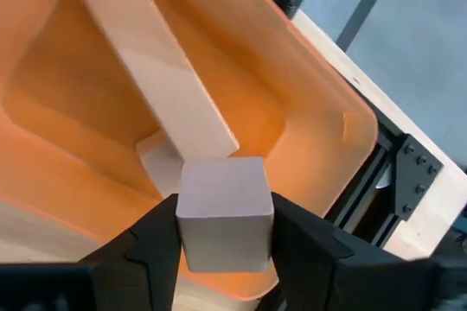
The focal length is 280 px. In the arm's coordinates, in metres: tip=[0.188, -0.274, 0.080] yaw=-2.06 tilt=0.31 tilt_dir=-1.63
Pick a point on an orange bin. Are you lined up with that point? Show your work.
Orange bin: pixel (36, 119)
Spot straight below the gripper: (226, 203)
Offset right in the image ≈ -0.084 m
Offset up in the image ≈ 0.026 m
Image right, in the arm's axes = (cos(yaw), sin(yaw)) = (cos(-2.06), sin(-2.06)) = (-0.470, -0.883)
Image up, in the arm's axes = (-sin(yaw), cos(yaw)) = (0.883, -0.470)
Move = offset right * image right + offset up * image up = -0.084 * (-0.470, -0.883) + 0.026 * (0.883, -0.470) = (0.062, 0.062) m
New position = tip + move = (0.188, -0.274) + (0.062, 0.062) = (0.250, -0.212) m
Distance to move = sqrt(0.062^2 + 0.062^2) = 0.088 m
Lined up (within 0.02 m)? 0.088 >= 0.02, so no
